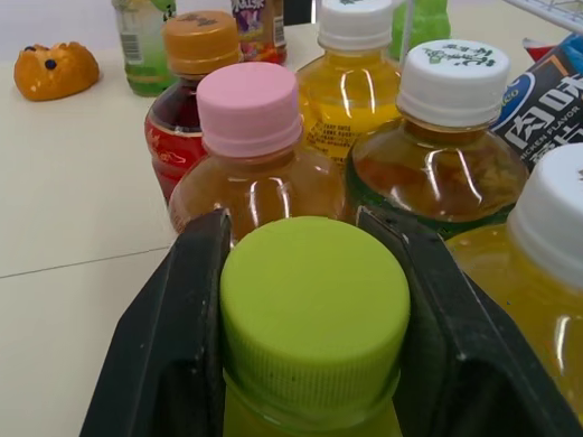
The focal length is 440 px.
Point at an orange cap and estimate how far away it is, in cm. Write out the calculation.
Pixel: (200, 38)
Endpoints: (166, 49), (237, 35)
Span in the image = sqrt((237 - 166)^2 + (49 - 35)^2) = 72 px
Physical span: about 2.9 cm
Distance = focal length * physical span / span in the image = 440 * 2.9 / 72 = 17.7 cm
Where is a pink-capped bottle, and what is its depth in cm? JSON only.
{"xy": [257, 173], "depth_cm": 13.4}
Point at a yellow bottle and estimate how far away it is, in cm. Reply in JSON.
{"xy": [543, 263], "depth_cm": 8.7}
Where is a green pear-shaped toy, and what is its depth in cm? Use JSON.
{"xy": [431, 25], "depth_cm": 47.2}
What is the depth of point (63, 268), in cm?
28.5
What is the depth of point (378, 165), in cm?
15.3
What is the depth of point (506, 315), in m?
0.064
